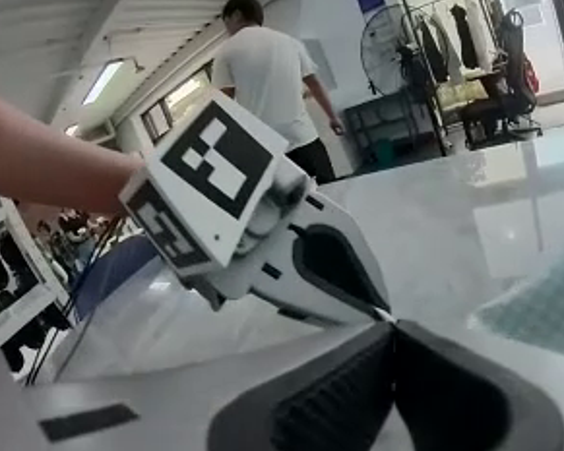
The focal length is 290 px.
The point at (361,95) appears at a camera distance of 10.4 feet.
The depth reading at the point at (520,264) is 0.7 feet.
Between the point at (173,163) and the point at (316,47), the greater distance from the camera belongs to the point at (316,47).
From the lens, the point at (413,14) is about 7.7 feet away.
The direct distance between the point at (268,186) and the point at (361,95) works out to 11.4 feet.
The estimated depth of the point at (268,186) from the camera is 0.6 feet.
